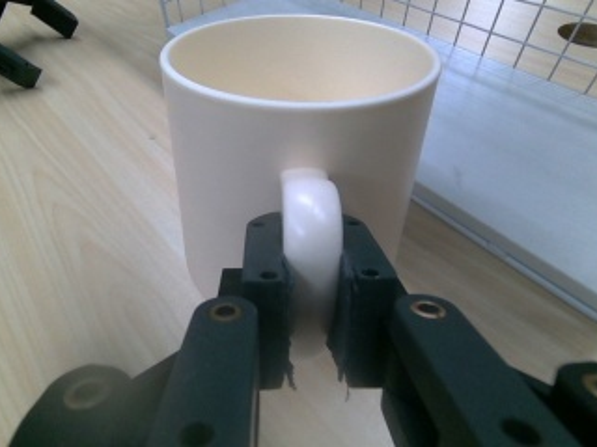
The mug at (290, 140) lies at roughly 9.0cm from the camera.
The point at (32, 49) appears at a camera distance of 38.0cm.
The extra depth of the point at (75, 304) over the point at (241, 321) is 13.1cm.
